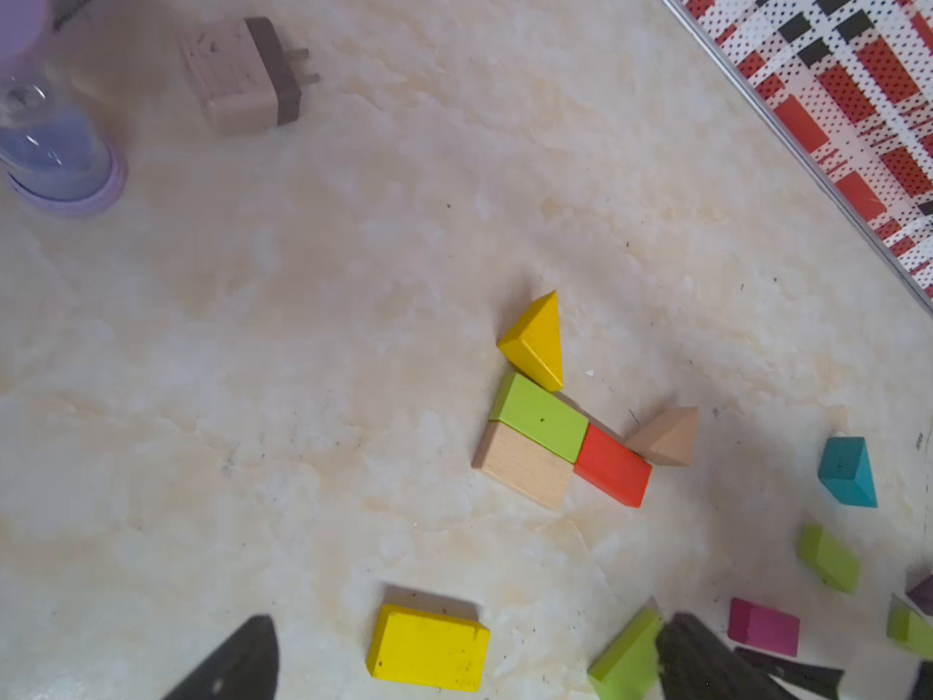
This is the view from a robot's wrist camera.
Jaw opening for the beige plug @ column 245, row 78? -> Around 4.7 centimetres across.
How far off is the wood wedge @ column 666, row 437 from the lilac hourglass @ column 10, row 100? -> About 34.4 centimetres, straight-line.
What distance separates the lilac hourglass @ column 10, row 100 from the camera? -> Roughly 15.1 centimetres.
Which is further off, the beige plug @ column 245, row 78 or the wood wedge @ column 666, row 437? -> The wood wedge is more distant.
